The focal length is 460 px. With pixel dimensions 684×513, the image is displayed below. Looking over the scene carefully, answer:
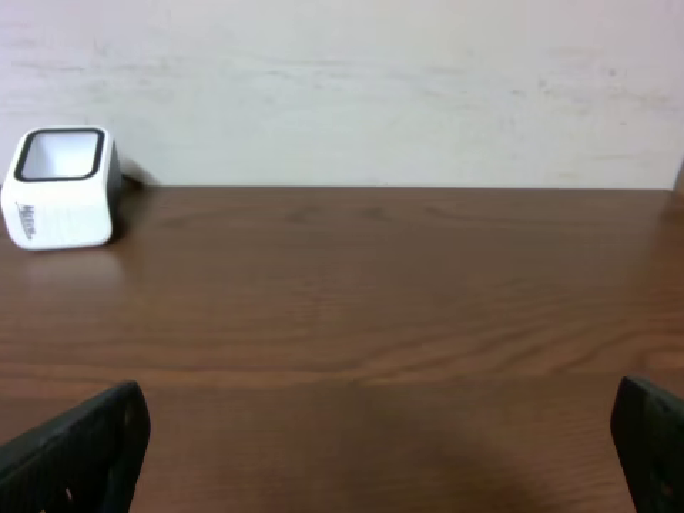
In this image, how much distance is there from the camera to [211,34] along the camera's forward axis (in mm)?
515

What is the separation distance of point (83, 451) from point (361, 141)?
0.540 meters

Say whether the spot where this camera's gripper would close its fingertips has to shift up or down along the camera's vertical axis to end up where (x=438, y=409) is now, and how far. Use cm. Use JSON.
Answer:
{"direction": "down", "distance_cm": 6.5}

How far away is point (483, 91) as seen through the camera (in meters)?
0.558

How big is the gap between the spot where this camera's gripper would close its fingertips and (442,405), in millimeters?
223

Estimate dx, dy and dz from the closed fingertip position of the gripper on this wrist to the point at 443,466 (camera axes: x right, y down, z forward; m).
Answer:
(0.053, 0.086, 0.167)

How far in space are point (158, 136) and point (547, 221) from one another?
479 mm

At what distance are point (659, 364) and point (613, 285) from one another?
10.7 centimetres

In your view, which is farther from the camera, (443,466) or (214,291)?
(214,291)

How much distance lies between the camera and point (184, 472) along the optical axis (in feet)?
0.855

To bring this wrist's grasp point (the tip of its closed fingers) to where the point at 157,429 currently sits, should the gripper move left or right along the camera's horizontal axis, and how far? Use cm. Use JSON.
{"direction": "left", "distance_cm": 11.7}

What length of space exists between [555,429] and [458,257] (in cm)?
21.2

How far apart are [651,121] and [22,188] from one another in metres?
0.729

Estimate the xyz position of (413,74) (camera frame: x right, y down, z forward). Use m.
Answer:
(0.087, -0.217, 0.545)

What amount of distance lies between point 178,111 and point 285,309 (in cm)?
30.9

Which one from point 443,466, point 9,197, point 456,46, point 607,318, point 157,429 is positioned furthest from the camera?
point 456,46

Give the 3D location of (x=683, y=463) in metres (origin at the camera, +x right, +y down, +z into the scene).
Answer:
(0.057, 0.035, 0.073)

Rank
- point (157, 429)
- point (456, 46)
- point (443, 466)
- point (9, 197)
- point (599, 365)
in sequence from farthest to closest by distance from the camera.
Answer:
point (456, 46) > point (9, 197) > point (599, 365) > point (157, 429) > point (443, 466)

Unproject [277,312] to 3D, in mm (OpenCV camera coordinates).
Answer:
(-52, 46, 383)

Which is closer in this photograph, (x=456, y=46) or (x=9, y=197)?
(x=9, y=197)

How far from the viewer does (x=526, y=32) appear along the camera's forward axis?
525mm

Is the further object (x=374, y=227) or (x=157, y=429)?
(x=374, y=227)

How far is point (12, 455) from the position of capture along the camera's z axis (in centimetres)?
7.0

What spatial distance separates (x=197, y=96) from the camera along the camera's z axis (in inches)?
21.53

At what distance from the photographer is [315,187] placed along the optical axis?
0.611 meters

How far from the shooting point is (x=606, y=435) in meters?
0.278

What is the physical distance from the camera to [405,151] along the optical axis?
1.941 feet
